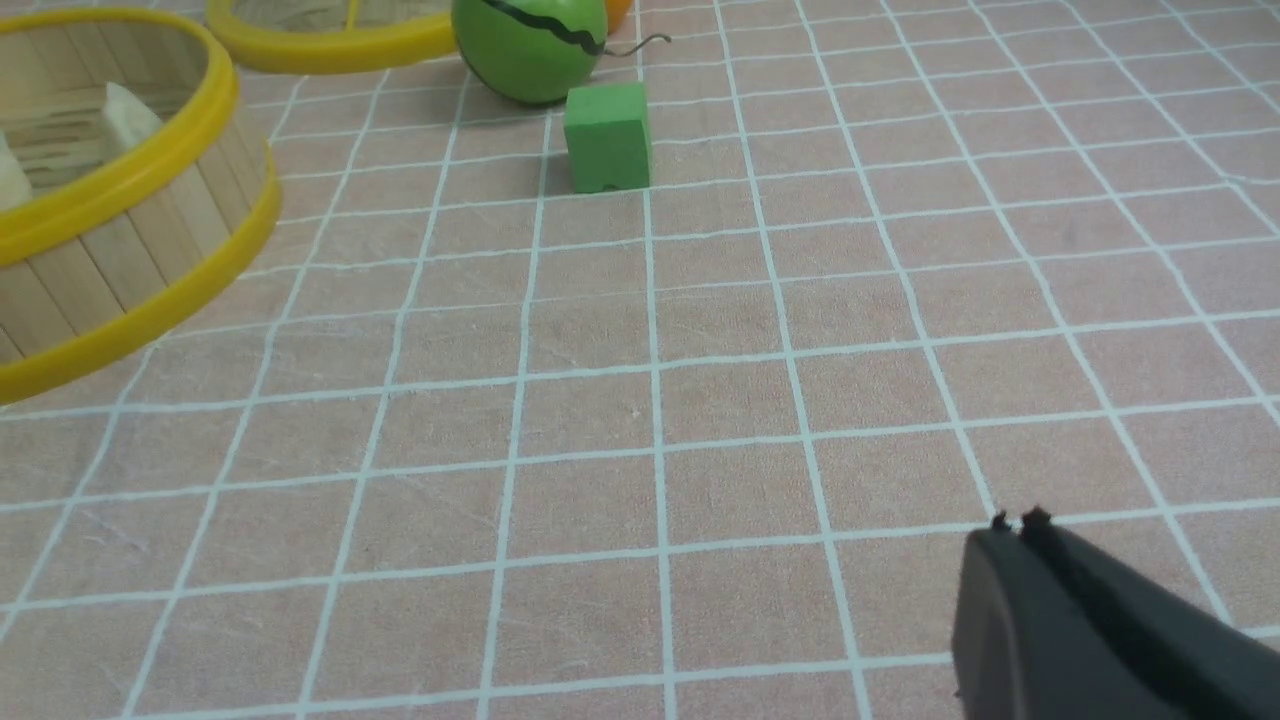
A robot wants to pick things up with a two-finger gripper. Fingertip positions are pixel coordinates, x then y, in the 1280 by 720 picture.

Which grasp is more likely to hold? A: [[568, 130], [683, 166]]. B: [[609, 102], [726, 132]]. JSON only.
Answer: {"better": "A", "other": "misses"}

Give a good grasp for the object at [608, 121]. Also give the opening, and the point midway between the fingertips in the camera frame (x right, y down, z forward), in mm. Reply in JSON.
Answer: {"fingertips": [[551, 161], [675, 151]], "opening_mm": 56, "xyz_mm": [-21, -99, 409]}

